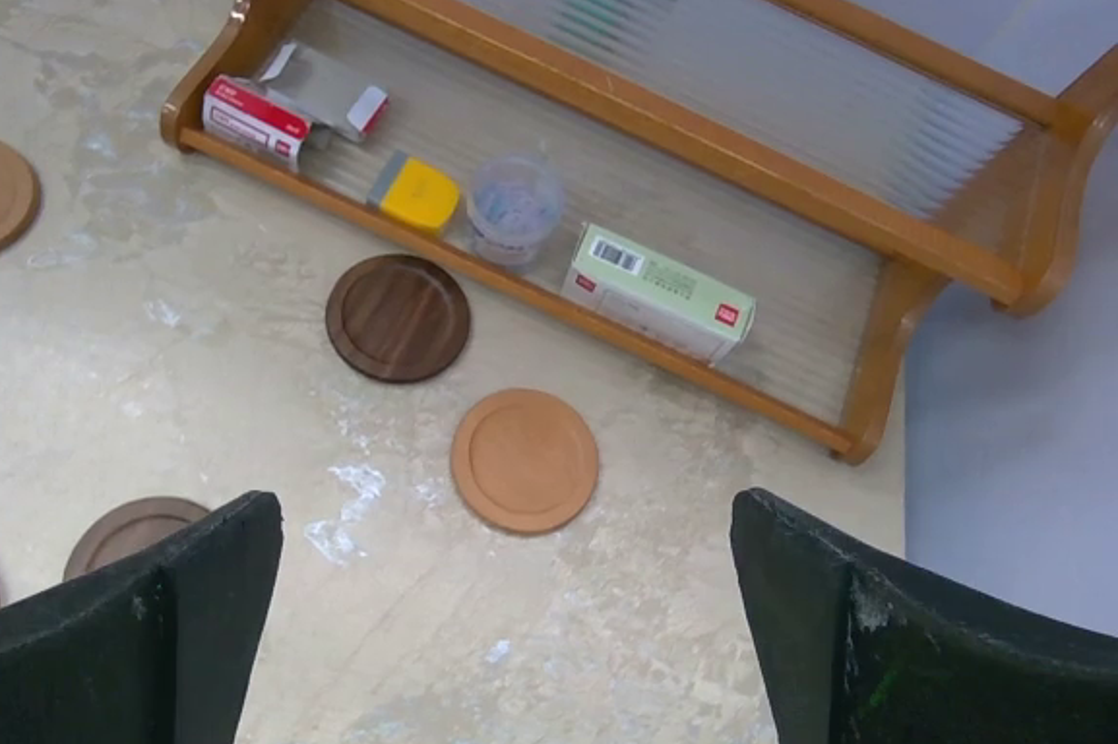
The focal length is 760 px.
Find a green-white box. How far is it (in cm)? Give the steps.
Position in the image: (663, 293)
Opposite edges: (571, 256), (745, 338)
Size in the image = √((745 - 571)² + (338 - 256)²) = 192 px
Actual size ≈ 11.4 cm
Distance = focal length · actual size / size in the image = 760 · 11.4 / 192 = 45.1 cm
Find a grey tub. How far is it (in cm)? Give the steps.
Position in the image: (514, 206)
Opposite edges: (492, 262), (530, 160)
Size in the image = √((530 - 492)² + (262 - 160)²) = 109 px
Actual size ≈ 6.9 cm
Distance = focal length · actual size / size in the image = 760 · 6.9 / 109 = 48.1 cm
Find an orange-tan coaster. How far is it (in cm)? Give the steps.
Position in the image: (524, 460)
Opposite edges: (452, 449), (600, 474)
Size in the image = √((600 - 452)² + (474 - 449)²) = 150 px
Actual size ≈ 9.1 cm
Distance = focal length · actual size / size in the image = 760 · 9.1 / 150 = 46.1 cm
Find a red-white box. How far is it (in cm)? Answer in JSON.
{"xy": [256, 115], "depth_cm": 47.2}
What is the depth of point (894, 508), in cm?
49.8
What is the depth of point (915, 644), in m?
0.082
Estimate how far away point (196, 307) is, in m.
0.465
